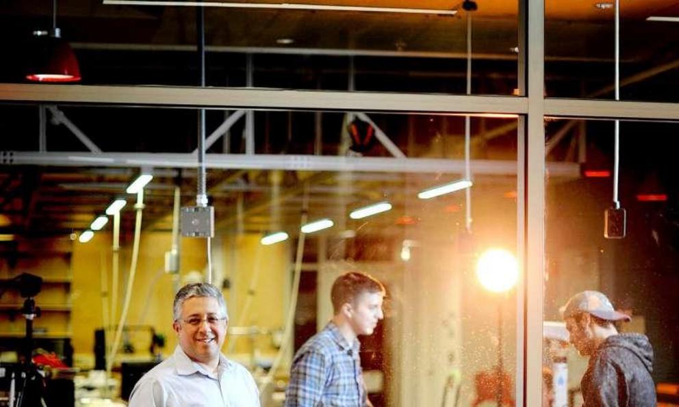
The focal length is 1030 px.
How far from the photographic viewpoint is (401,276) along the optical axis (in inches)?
490

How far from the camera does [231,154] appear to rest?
9.93 metres

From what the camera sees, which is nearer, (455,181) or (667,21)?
(667,21)

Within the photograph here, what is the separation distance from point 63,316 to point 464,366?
21.2ft

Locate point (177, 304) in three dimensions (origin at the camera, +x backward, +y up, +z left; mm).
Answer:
(-3670, -358, 576)

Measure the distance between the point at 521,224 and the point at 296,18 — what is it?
15.5ft

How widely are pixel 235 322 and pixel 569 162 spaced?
14.6 feet

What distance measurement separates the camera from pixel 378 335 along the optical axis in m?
5.36

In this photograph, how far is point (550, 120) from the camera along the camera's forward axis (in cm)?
381

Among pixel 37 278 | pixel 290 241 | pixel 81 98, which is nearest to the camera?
pixel 81 98

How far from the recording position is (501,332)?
4.74 m

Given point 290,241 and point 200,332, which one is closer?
point 200,332

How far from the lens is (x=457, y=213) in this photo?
35.4 feet

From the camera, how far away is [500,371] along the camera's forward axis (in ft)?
13.5

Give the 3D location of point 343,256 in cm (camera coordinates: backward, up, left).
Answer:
(-1250, -64, -5)

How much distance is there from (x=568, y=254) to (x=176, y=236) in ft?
17.2

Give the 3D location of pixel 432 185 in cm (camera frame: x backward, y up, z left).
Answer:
(-1154, 20, -105)

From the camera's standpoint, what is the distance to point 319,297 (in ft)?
41.5

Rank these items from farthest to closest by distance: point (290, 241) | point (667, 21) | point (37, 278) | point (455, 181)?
point (290, 241) > point (455, 181) > point (37, 278) > point (667, 21)

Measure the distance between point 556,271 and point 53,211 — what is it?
7.38 m

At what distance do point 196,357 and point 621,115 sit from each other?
175cm

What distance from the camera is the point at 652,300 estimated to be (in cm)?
484

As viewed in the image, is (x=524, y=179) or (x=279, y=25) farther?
(x=279, y=25)
